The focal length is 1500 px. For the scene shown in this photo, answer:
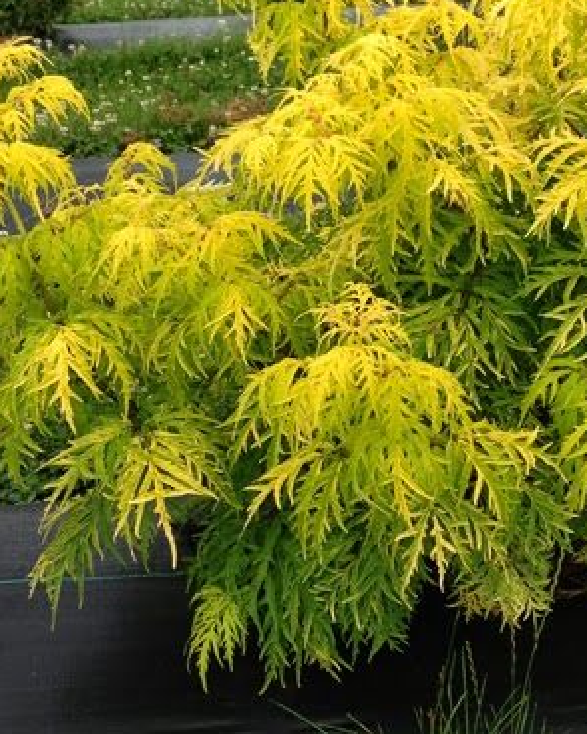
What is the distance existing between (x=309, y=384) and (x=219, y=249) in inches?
20.6

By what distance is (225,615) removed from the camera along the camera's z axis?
3774mm

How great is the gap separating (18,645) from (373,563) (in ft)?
4.05

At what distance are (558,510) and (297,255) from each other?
1.08 meters

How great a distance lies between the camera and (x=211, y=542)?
156 inches

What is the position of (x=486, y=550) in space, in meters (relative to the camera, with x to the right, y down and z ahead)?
(0.47, 0.45, 3.69)

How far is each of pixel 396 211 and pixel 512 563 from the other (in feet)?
3.28

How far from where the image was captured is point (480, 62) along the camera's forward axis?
3954 millimetres

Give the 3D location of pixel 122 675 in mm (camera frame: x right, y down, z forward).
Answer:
(-469, 845, 4236)

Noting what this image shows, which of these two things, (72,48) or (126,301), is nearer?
(126,301)

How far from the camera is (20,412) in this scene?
3.80 m

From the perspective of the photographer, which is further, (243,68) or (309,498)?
(243,68)

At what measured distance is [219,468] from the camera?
12.3ft

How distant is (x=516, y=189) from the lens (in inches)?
153

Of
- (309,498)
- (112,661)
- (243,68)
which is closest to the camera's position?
(309,498)

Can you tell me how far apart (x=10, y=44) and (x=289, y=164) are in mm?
1029

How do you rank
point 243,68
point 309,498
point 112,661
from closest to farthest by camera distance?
point 309,498, point 112,661, point 243,68

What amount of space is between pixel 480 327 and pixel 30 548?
186 centimetres

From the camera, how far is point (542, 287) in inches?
146

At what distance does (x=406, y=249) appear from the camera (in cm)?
382

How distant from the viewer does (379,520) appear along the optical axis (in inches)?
141

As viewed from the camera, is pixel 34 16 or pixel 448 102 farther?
pixel 34 16

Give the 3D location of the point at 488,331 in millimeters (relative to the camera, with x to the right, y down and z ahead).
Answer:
(490, -90, 3749)
